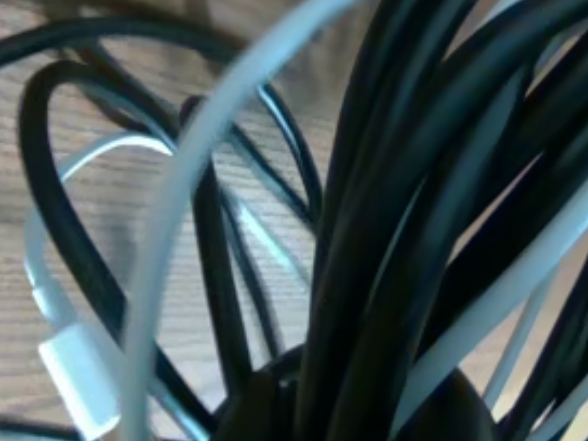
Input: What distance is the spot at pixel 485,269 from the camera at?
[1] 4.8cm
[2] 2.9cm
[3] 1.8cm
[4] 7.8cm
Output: [4] 7.8cm
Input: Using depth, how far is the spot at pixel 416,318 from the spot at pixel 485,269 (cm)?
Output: 1.1cm
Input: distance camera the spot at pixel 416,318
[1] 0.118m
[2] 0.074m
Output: [2] 0.074m
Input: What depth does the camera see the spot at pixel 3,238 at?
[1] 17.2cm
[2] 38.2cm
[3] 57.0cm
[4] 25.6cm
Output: [1] 17.2cm
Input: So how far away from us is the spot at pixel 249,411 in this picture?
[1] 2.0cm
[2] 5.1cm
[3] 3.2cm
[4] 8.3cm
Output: [4] 8.3cm
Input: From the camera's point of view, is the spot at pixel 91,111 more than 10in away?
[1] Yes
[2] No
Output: [2] No
